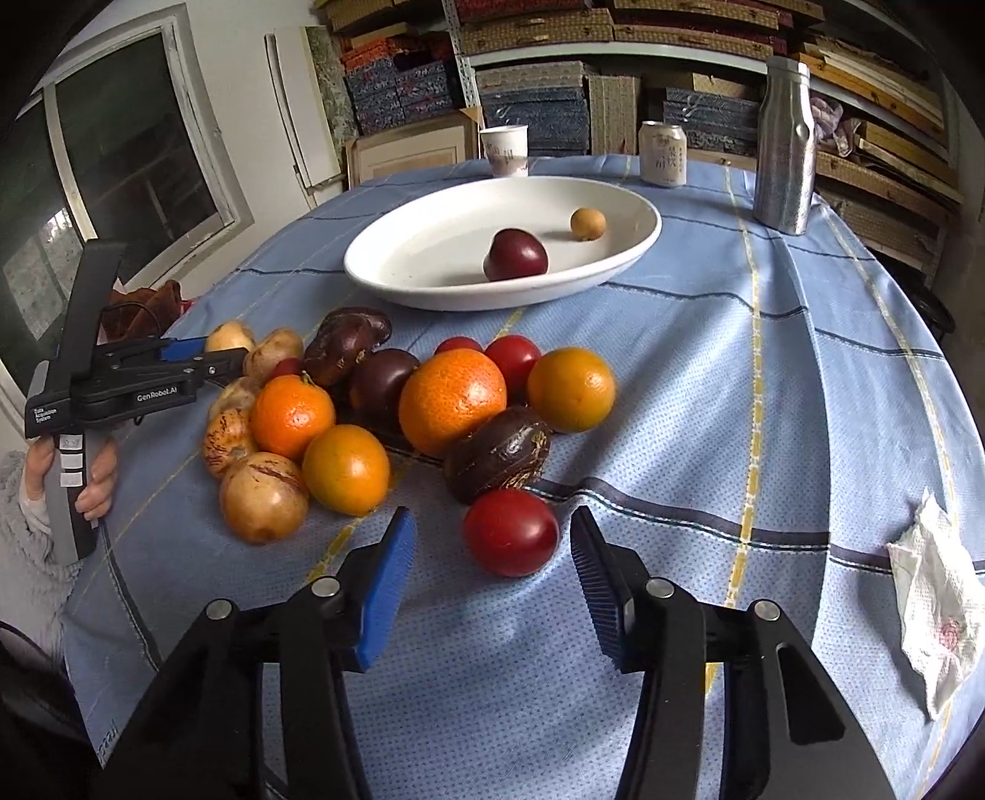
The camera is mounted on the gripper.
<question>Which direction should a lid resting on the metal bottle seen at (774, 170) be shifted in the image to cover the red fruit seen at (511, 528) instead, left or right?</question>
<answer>left</answer>
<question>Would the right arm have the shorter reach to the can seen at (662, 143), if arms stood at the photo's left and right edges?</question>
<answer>yes</answer>
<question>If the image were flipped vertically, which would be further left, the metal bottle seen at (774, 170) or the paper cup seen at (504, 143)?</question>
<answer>the paper cup</answer>
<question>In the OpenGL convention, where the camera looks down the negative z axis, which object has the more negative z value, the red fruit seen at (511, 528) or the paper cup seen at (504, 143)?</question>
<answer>the paper cup</answer>
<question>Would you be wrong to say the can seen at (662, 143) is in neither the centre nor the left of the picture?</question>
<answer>no</answer>
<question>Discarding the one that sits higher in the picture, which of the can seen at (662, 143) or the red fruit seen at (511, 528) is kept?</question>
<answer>the red fruit</answer>
